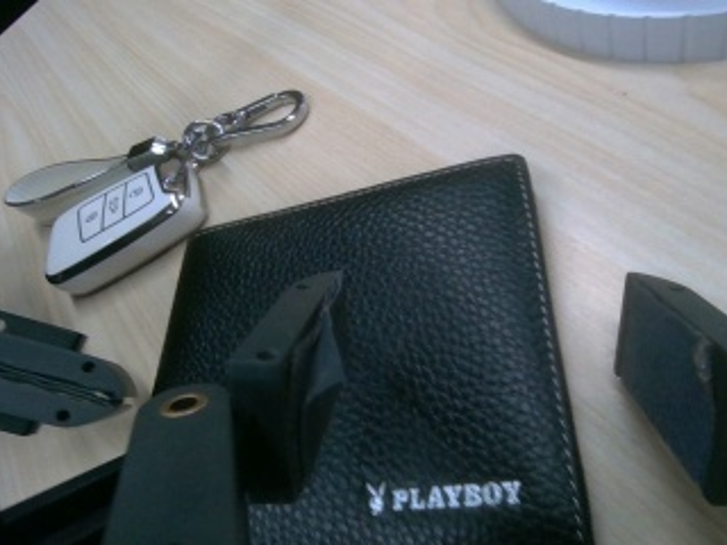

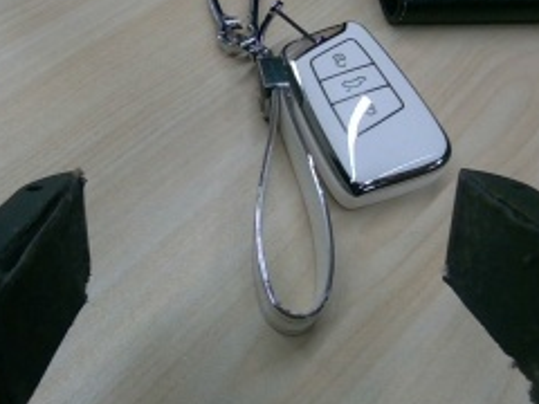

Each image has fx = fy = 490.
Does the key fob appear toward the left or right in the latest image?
right
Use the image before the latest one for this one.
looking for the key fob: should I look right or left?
left
